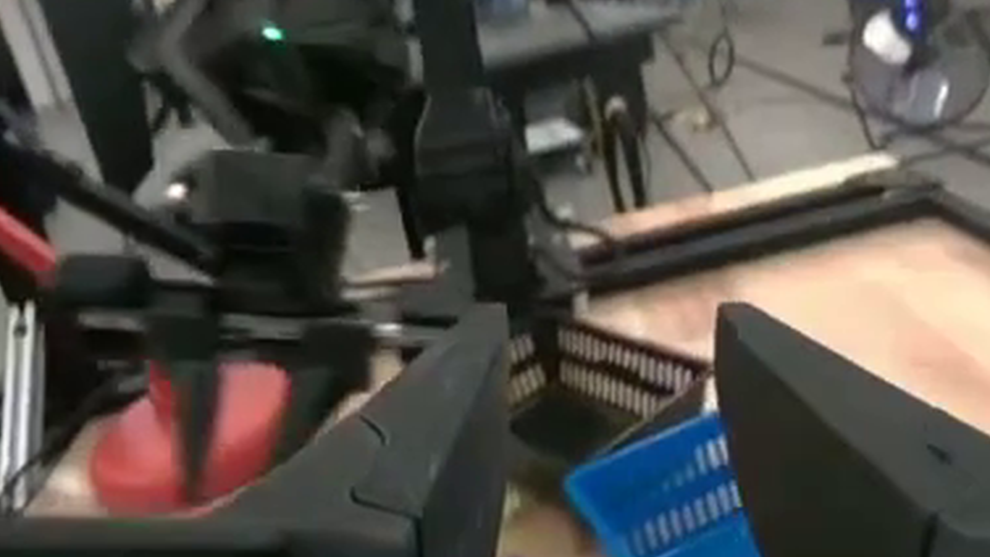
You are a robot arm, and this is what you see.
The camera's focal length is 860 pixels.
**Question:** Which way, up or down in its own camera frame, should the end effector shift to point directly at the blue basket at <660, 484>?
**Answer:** down

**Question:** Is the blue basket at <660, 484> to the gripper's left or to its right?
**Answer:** right

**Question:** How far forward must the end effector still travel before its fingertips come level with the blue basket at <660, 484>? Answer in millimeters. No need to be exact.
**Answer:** approximately 241 mm

